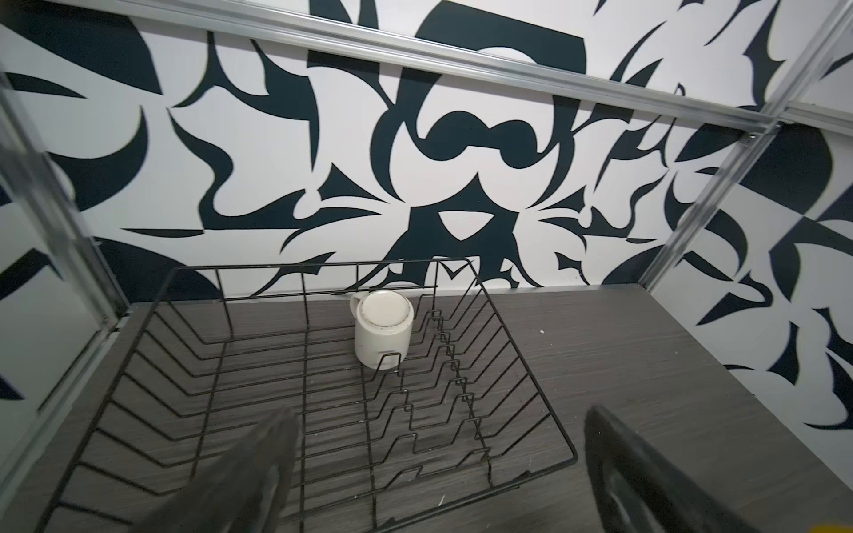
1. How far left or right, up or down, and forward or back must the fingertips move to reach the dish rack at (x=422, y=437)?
Approximately 0.7 inches to the left, 12.1 inches down and 7.8 inches forward.
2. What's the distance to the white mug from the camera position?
Roughly 17.1 inches.
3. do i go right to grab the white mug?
No.
